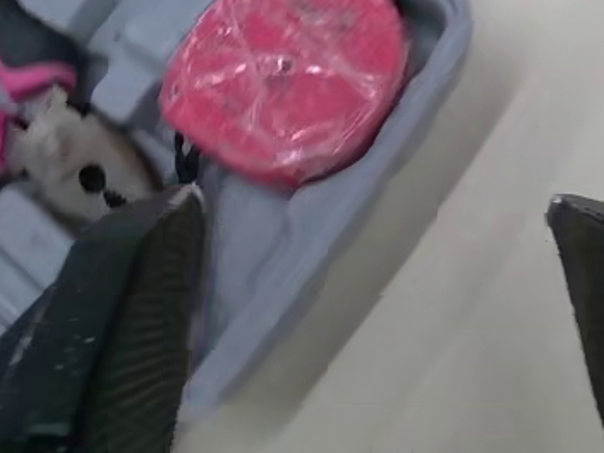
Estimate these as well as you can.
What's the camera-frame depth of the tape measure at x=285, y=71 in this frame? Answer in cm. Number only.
16.4
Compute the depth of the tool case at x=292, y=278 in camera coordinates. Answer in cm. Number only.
15.5
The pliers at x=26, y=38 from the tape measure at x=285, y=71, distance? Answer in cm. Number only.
7.8
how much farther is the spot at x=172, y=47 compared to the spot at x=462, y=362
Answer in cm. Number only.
2.7
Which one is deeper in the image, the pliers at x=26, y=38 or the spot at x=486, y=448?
pliers at x=26, y=38
